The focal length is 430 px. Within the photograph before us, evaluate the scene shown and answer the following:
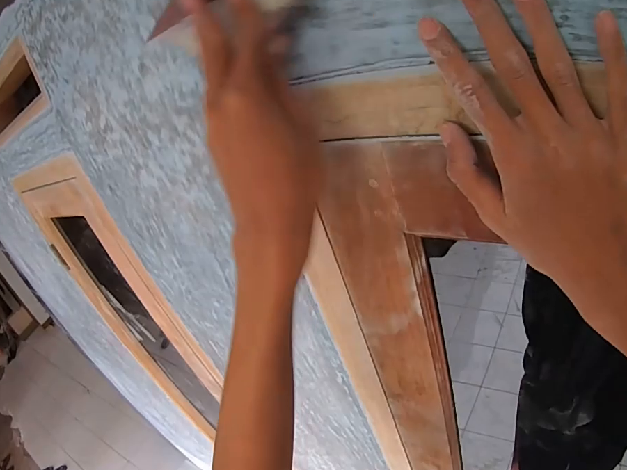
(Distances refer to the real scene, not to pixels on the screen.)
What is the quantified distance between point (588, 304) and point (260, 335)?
194 millimetres

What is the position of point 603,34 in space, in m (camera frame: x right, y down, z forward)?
(0.126, -0.098, 0.146)

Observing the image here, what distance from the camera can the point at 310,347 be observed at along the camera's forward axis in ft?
1.580

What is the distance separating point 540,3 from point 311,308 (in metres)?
0.345

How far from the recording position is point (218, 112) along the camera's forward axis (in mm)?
232

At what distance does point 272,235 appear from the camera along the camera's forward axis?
0.805 feet

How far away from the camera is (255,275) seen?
256mm

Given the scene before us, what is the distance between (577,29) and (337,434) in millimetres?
624

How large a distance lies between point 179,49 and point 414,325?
0.991 ft

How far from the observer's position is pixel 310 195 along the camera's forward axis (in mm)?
249

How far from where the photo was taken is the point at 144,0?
0.288 meters

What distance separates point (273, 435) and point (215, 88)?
0.235 metres

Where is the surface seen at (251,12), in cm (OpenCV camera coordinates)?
(-3.9, -13.7, 23.4)

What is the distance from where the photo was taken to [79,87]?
414 millimetres

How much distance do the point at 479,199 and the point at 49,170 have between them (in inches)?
26.32

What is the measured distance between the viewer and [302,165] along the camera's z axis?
0.801 ft

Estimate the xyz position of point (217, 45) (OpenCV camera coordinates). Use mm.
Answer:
(-60, -120, 245)

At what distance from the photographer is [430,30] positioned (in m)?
0.197

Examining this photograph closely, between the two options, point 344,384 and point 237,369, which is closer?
point 237,369
